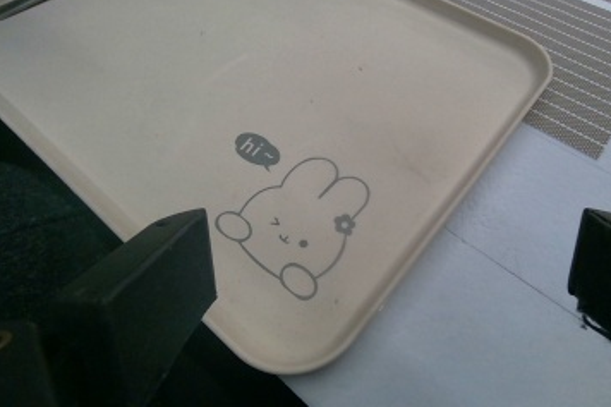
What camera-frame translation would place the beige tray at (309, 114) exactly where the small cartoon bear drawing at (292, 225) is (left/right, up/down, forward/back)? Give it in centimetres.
Left: 0.4 centimetres, down: 6.8 centimetres, back: 3.9 centimetres
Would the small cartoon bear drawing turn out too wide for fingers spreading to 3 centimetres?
Yes
